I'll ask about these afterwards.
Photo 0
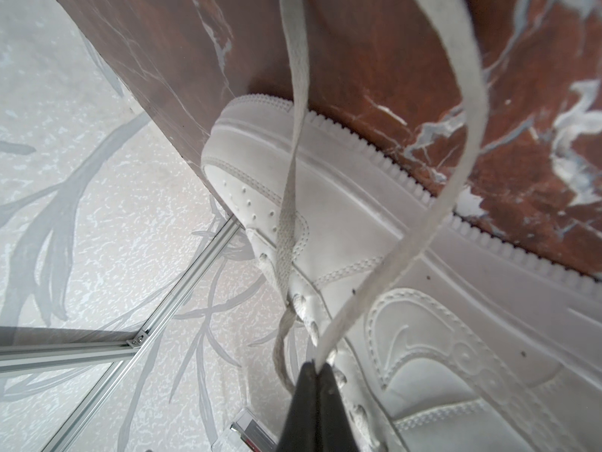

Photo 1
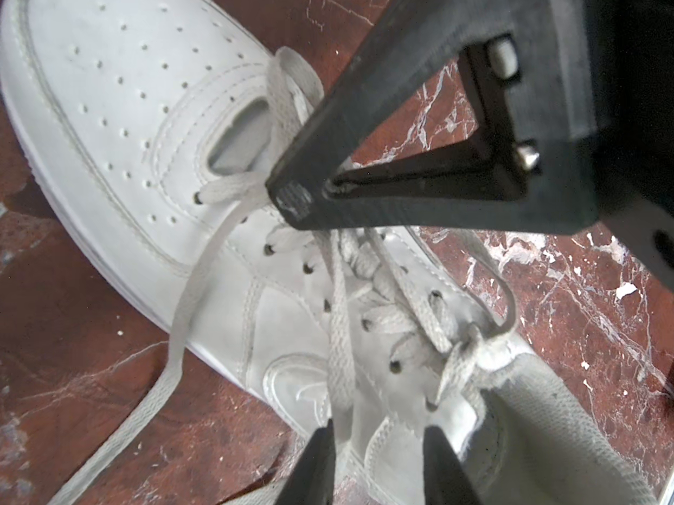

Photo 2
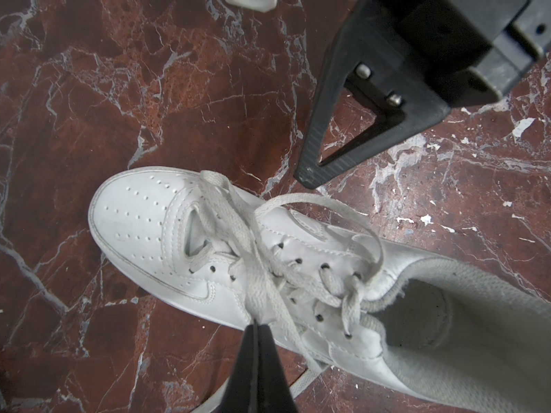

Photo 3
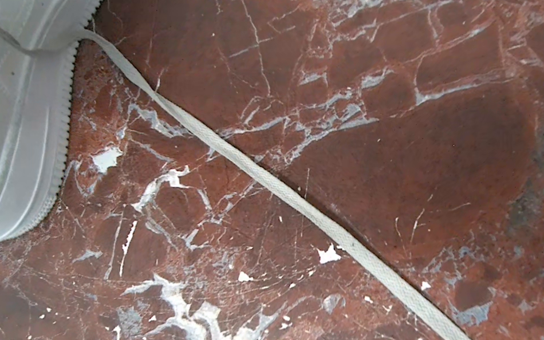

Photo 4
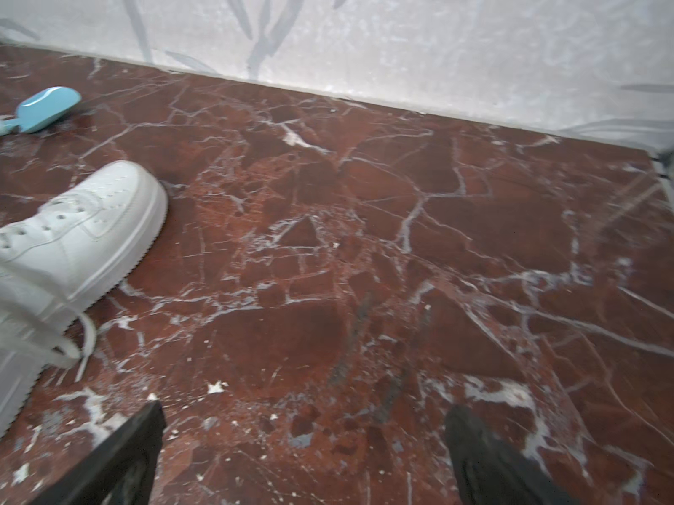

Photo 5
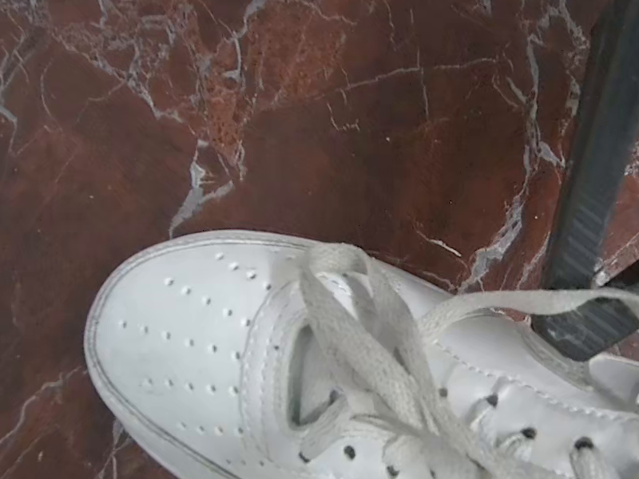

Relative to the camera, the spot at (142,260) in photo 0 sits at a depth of 56.4 cm.
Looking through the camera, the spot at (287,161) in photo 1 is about 9.3 cm away.
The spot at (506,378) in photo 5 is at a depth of 12.8 cm.
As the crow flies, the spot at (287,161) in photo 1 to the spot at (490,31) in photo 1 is 5.3 cm.
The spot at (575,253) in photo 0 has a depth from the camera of 9.7 cm.
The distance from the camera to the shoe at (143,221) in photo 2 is 13.9 cm.
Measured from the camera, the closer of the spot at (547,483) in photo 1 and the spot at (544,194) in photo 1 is the spot at (544,194) in photo 1.
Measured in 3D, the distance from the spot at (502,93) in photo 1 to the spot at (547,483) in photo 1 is 16.0 cm.
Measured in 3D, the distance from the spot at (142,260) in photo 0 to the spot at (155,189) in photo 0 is 16.5 cm.
